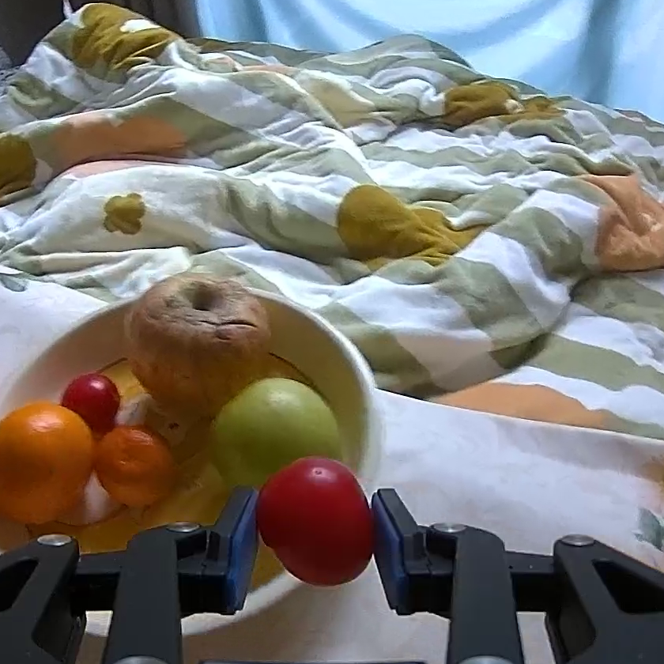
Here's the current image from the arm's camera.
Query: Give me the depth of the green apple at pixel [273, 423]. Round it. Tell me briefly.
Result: 9 inches, roughly.
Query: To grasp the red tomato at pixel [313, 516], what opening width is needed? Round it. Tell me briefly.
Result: Looks like 1 inch.
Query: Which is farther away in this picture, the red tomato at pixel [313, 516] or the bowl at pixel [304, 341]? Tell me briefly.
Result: That would be the bowl.
